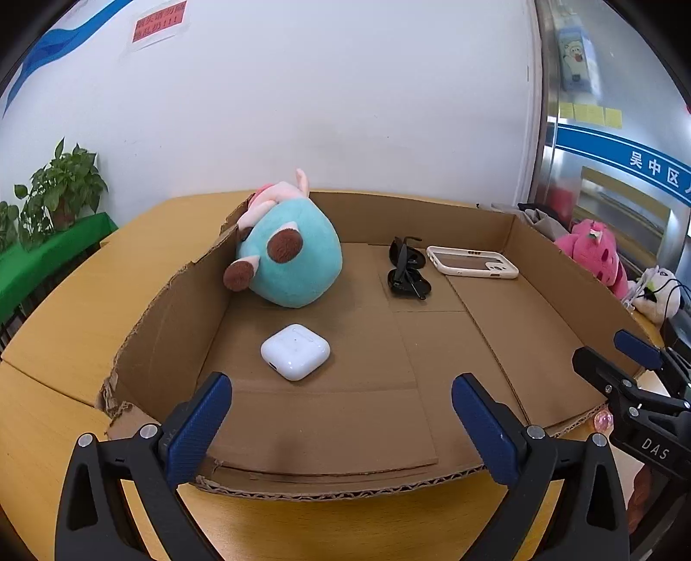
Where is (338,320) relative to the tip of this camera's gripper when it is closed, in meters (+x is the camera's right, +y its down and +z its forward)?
(-0.002, -0.012, 0.121)

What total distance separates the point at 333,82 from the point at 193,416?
34.82 inches

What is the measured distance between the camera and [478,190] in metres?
0.84

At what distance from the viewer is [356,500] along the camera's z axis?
0.12m

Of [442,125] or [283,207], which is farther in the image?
[442,125]

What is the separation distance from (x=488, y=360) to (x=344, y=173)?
0.75 m

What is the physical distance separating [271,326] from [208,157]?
2.549ft

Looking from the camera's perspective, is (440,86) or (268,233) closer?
(268,233)

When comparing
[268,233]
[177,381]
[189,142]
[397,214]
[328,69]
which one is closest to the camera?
[177,381]

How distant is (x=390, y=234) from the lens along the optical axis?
0.40 meters

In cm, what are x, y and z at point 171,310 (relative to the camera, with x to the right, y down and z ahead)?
(-11.5, 1.0, 15.4)

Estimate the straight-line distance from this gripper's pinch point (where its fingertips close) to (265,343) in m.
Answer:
0.08

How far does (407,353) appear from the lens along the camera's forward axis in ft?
0.72

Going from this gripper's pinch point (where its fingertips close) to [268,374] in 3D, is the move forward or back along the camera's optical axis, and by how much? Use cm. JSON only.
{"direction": "forward", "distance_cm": 6.1}

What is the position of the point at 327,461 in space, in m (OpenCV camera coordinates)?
(-0.008, 0.100, 0.138)

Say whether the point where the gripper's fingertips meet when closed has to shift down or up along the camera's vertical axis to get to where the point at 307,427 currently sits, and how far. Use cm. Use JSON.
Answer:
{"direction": "down", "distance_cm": 5.1}

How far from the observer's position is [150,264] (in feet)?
1.12

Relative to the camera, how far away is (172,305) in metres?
0.16

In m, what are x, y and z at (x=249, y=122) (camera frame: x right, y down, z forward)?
(-0.287, -0.548, 0.668)

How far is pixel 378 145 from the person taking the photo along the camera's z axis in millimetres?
748

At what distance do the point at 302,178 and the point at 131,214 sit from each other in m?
0.92

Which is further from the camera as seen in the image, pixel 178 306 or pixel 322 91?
pixel 322 91

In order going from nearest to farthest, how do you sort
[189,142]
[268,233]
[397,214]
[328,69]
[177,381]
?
[177,381] < [268,233] < [397,214] < [328,69] < [189,142]

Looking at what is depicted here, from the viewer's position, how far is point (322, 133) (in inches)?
28.15

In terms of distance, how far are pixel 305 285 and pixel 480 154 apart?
91.3 centimetres

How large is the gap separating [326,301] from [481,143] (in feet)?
2.93

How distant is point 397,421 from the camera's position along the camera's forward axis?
16.4 centimetres
